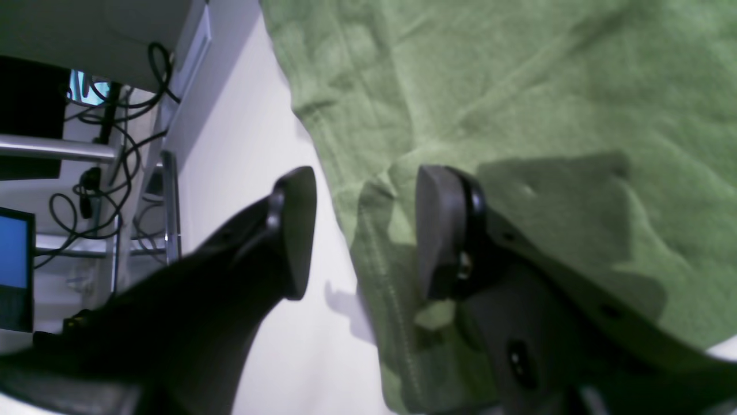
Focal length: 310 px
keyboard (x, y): Can't see any keyboard.
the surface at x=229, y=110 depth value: 36 cm.
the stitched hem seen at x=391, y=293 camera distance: 16 cm.
